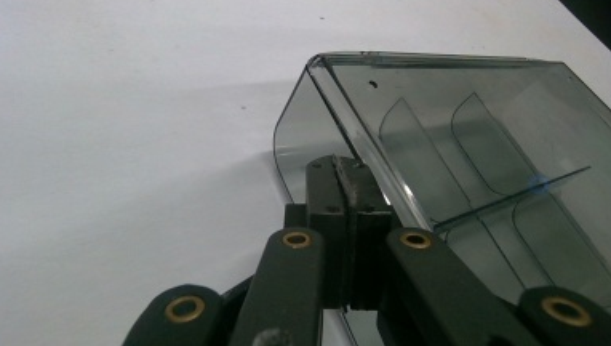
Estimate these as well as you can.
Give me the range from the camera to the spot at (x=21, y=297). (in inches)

3.4 inches

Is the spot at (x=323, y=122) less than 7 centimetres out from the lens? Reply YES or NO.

NO

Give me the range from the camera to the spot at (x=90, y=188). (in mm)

109 millimetres

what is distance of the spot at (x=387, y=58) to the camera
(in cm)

14.0 centimetres

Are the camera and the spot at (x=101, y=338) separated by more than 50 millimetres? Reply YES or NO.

YES

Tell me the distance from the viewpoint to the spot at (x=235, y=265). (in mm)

116 millimetres

